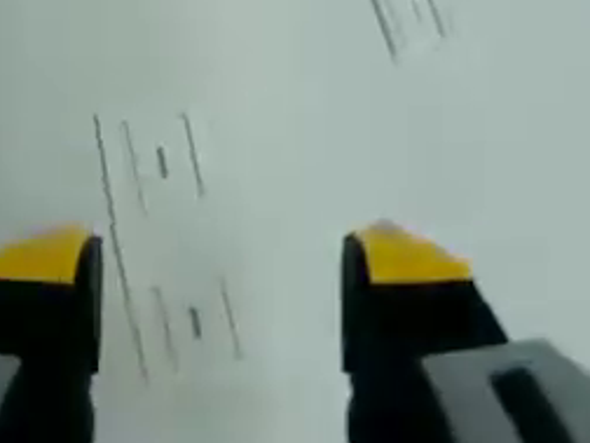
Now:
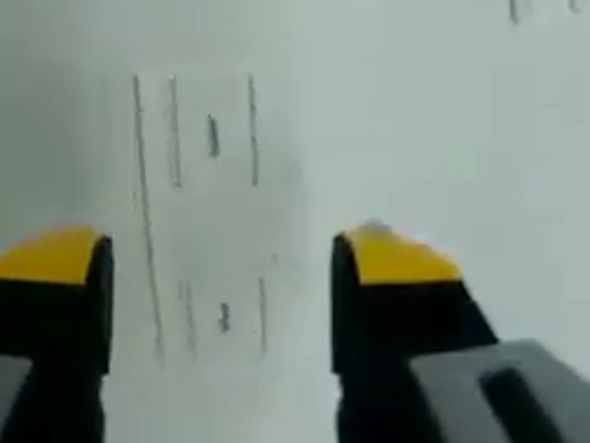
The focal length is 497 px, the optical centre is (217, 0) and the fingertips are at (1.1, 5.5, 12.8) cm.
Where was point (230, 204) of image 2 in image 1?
[183, 220]
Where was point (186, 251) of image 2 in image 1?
[152, 263]
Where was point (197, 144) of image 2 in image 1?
[150, 169]
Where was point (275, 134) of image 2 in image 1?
[213, 159]
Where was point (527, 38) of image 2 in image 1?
[409, 72]
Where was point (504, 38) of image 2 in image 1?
[388, 72]
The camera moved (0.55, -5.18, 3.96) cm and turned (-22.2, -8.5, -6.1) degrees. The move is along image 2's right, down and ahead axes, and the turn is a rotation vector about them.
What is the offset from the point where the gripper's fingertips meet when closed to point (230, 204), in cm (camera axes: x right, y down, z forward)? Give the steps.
Match in image 1: (183, 220)
Lens distortion: significant, but it mostly cancels in the depth
Without the rotation = (183, 220) rotated by (22.2, 8.5, 6.1) degrees = (246, 14)
Parallax in y = 14 - 204 = -190 px
Pixels from centre = 14 - 0 = 14 px
Depth = (focal length · move down - pixels from centre · move ahead) / parallax = (497 · (-5.18) - 14 · 3.96) / (-190) = (-2574.46 - 55.44) / (-190) = -2629.9 / (-190) = 13.8 cm
Right of the camera ≈ 0.4 cm
Down from the camera ≈ 6.0 cm
From the fingertips = (right, down, depth) - fingertips = (0.4, 6.0, 13.8) - (1.1, 5.5, 12.8) = (-0.7, 0.5, 1.0) cm
Between the fingers? maybe
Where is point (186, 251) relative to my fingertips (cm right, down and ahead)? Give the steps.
Match in image 1: (152, 263)
Lens distortion: significant, but it mostly cancels in the depth
Without the rotation = (152, 263) rotated by (22.2, 8.5, 6.1) degrees = (215, 45)
Parallax in y = 45 - 251 = -206 px
Pixels from centre = 45 - 0 = 45 px
Depth = (focal length · move down - pixels from centre · move ahead) / parallax = (497 · (-5.18) - 45 · 3.96) / (-206) = (-2574.46 - 178.2) / (-206) = -2752.66 / (-206) = 13.4 cm
Right of the camera ≈ -0.9 cm
Down from the camera ≈ 7.5 cm
From the fingertips = (right, down, depth) - fingertips = (-0.9, 7.5, 13.4) - (1.1, 5.5, 12.8) = (-2.0, 2.0, 0.6) cm
Between the fingers? no
